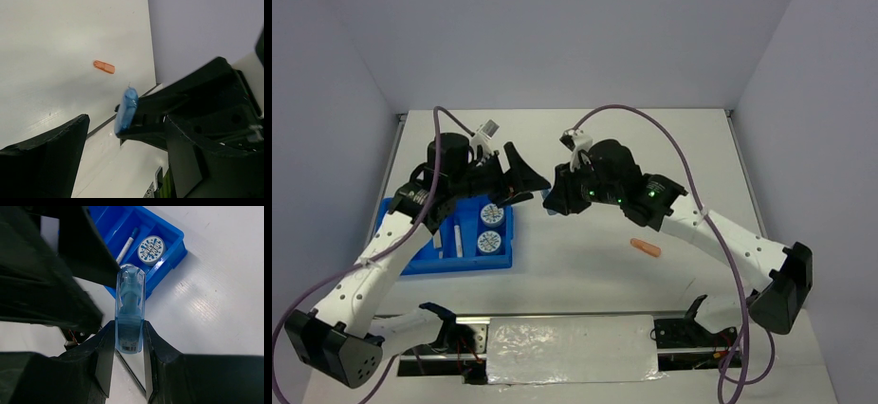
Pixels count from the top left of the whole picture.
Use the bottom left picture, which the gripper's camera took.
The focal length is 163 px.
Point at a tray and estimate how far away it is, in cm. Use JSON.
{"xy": [173, 230], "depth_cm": 32.9}
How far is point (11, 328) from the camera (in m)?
0.67
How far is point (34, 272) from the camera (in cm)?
8.3
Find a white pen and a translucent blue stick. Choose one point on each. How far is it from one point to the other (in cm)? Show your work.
White pen: at (128, 245), depth: about 45.4 cm
Translucent blue stick: at (131, 309), depth: about 12.8 cm
Offset across the image: about 17.0 cm
Depth offset = 45.4 - 12.8 = 32.6 cm
Distance = sqrt(offset across the image^2 + depth offset^2) = sqrt(17.0^2 + 32.6^2) = 36.8 cm
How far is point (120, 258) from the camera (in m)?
0.46
